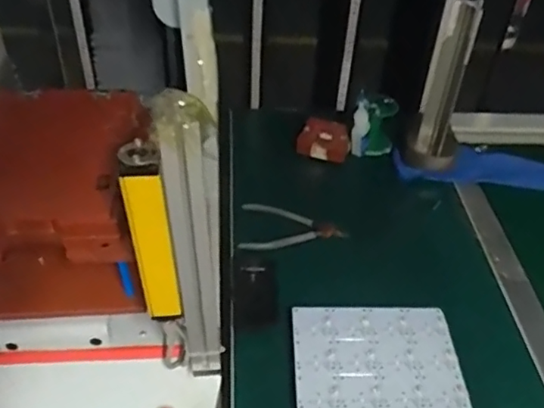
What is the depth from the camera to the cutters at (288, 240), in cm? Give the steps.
Opposite edges: (237, 247), (347, 234)
True size parallel to the image plane ≈ 15.4 cm
Size in the image = √((347 − 237)² + (247 − 234)²) = 111 px
Focal length ≈ 570 px
Depth = focal length × true size / size in the image = 570 × 15.4 / 111 = 79.1 cm
